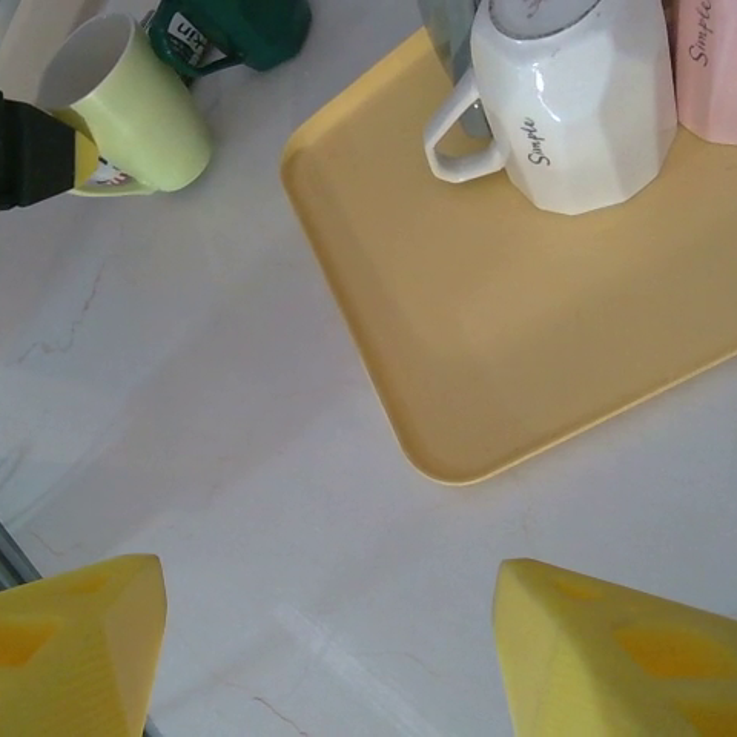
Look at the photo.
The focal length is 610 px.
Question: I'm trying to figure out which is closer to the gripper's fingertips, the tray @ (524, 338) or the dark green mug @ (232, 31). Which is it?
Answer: tray

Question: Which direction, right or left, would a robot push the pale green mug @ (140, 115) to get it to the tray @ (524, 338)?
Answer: right

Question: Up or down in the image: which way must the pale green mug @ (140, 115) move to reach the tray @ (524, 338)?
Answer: down

